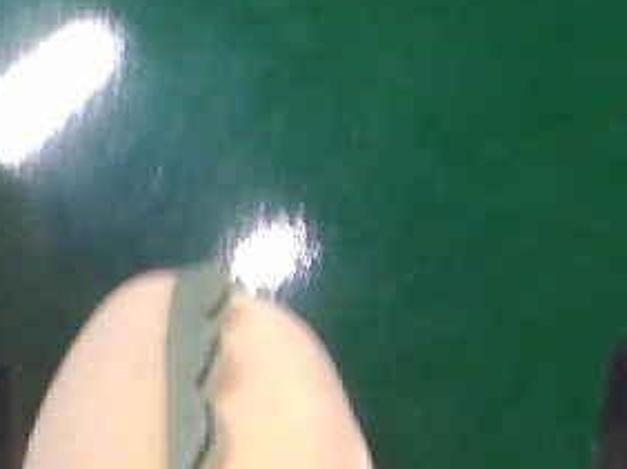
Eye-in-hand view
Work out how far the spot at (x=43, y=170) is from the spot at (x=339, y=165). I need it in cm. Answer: My estimate is 8.0 cm.
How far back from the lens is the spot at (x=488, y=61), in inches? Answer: Somewhere near 11.7 in.
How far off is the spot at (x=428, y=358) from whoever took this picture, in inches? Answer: It's 10.6 in away.
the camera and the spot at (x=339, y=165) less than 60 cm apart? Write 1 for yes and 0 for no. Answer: 1
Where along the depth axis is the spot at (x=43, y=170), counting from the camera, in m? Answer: 0.296 m.
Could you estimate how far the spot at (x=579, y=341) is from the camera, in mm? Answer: It's roughly 269 mm from the lens.
